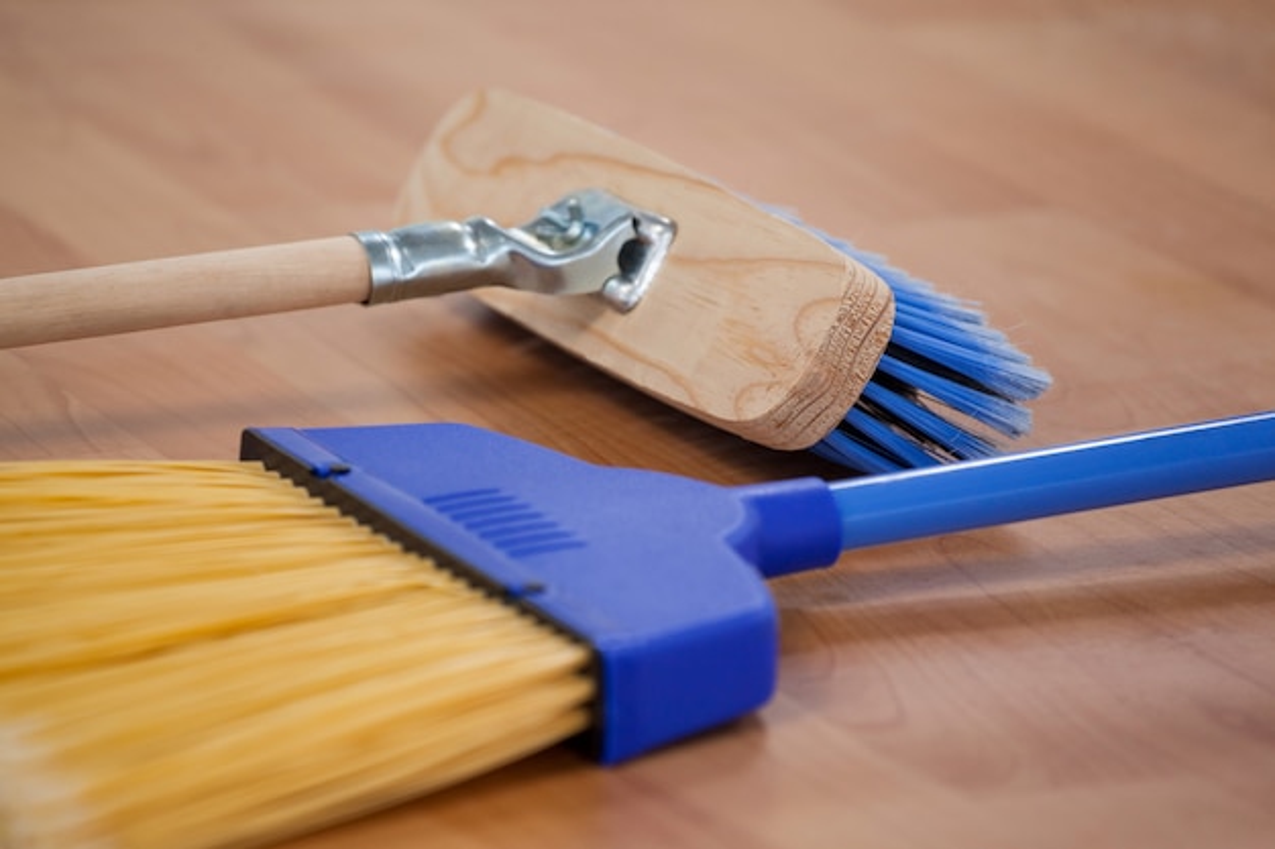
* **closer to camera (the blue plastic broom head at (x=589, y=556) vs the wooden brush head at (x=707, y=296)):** the blue plastic broom head
